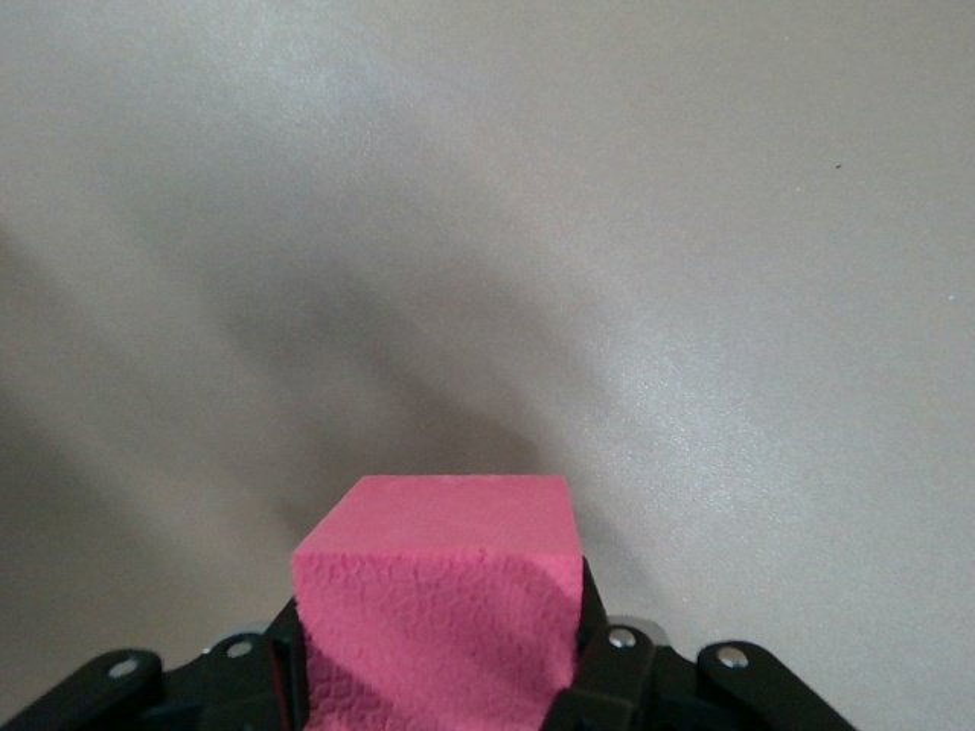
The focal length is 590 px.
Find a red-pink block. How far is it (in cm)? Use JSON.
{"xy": [437, 585], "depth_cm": 11.5}
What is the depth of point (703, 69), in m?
0.196
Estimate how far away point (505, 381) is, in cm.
20.4
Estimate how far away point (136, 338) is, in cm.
21.2
